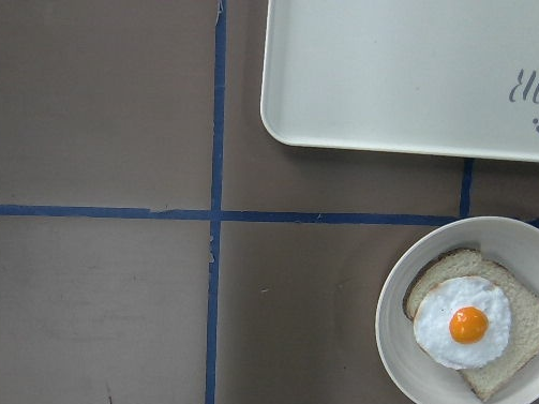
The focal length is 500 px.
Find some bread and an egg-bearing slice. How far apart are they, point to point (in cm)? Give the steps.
Bread: pixel (529, 337), depth ≈ 47.7 cm
Egg-bearing slice: pixel (462, 320), depth ≈ 46.4 cm
Gap across the image ≈ 7.4 cm
Depth gap = 47.7 - 46.4 = 1.3 cm
Total distance = sqrt(gap across the image^2 + depth gap^2) = sqrt(7.4^2 + 1.3^2) = 7.5 cm
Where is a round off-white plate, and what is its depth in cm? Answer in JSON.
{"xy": [508, 241], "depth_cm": 47.2}
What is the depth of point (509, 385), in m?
0.492
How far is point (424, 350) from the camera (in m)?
0.483
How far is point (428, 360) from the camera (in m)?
0.494
